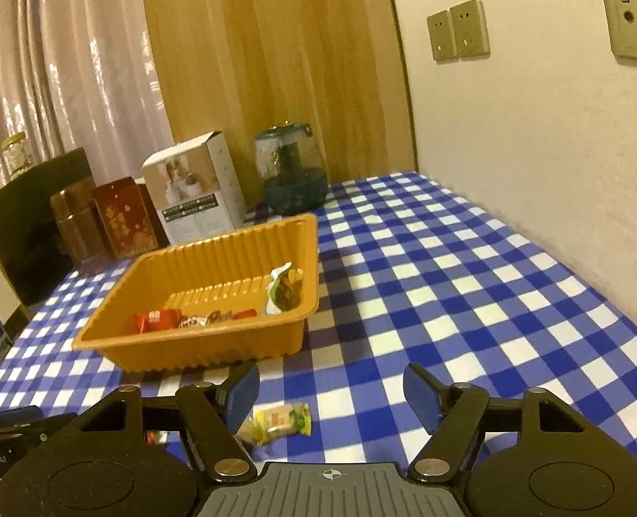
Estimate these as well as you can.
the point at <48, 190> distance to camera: 69.1 centimetres.
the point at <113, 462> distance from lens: 4.9 centimetres.
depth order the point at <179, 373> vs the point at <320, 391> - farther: The point at <179, 373>.
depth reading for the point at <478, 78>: 40.9 centimetres.
